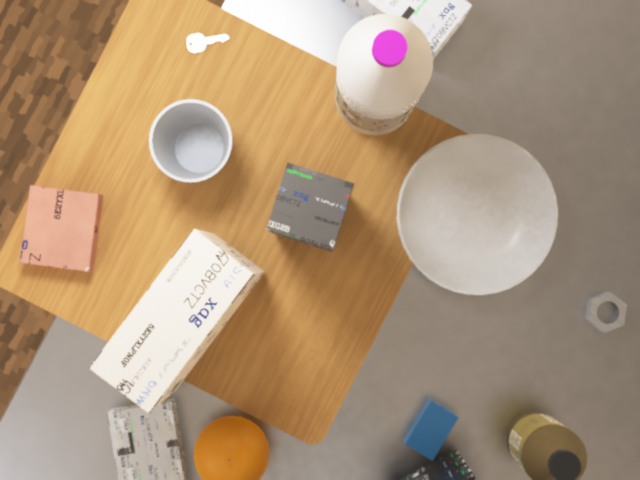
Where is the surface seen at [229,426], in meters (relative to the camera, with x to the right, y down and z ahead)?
(-0.095, 0.196, 1.289)

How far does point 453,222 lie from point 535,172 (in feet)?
0.342

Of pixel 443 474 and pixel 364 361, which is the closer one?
pixel 443 474

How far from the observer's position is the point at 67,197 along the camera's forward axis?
1.325 metres

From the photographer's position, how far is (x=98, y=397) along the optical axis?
135.0 cm

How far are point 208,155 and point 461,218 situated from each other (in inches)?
11.31

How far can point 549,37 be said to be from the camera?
1355 millimetres

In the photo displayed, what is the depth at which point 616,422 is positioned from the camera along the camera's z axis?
1.348 metres

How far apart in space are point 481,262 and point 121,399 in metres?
0.424

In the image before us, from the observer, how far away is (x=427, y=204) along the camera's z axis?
1.345 m

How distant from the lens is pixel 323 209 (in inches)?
44.91

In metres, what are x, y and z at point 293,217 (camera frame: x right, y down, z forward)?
(-0.025, -0.021, 1.141)

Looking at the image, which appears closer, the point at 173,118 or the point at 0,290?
the point at 173,118

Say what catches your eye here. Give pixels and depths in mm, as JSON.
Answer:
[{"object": "bottle", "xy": [546, 448], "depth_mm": 1209}, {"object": "block", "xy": [430, 429], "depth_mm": 1320}]

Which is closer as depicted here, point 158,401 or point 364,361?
point 158,401

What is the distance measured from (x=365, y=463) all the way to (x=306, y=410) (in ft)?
0.287

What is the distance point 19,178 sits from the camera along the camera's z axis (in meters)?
2.077

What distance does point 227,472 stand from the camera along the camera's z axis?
50.23 inches
